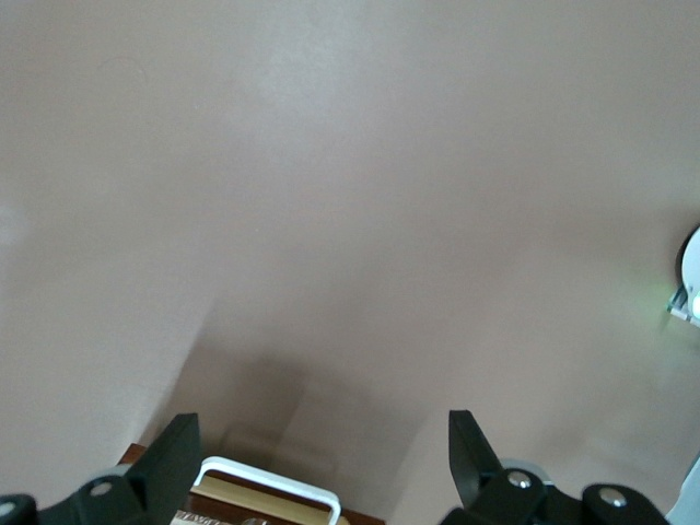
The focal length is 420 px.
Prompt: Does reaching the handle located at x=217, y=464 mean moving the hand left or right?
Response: Left

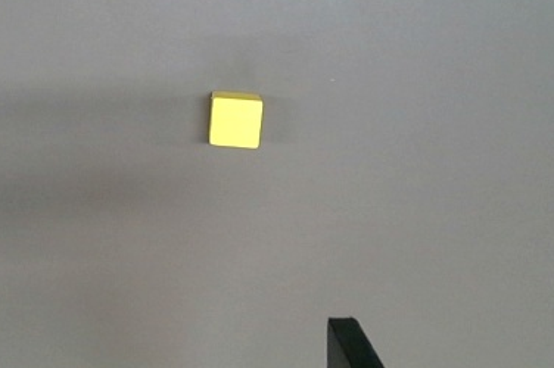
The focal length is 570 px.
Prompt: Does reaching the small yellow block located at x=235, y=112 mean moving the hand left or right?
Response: Right

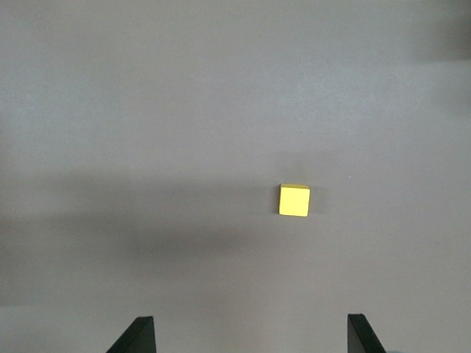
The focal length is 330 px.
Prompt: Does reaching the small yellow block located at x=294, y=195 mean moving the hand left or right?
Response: Right

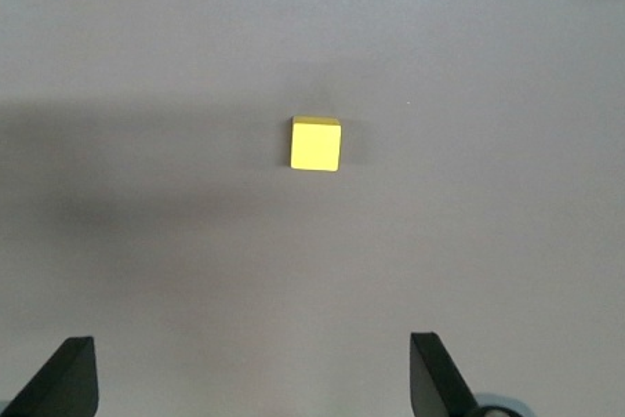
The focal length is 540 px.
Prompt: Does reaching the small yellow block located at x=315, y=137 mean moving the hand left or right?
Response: Right

